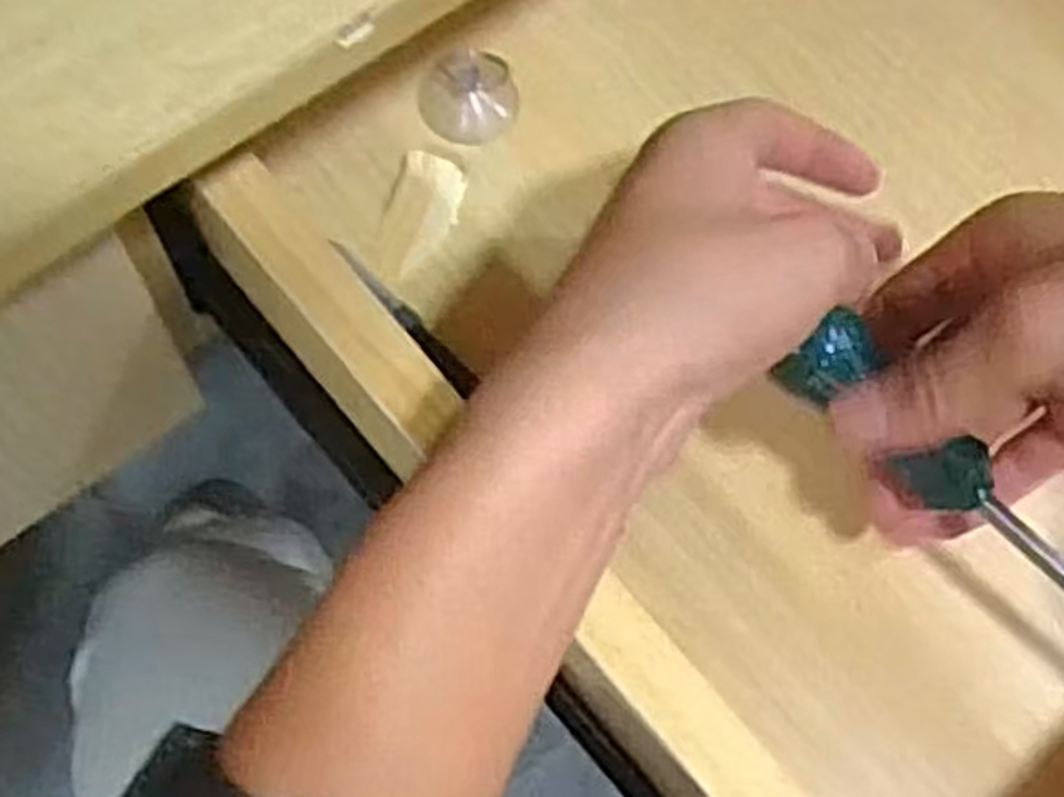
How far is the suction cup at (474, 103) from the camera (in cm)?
42.3
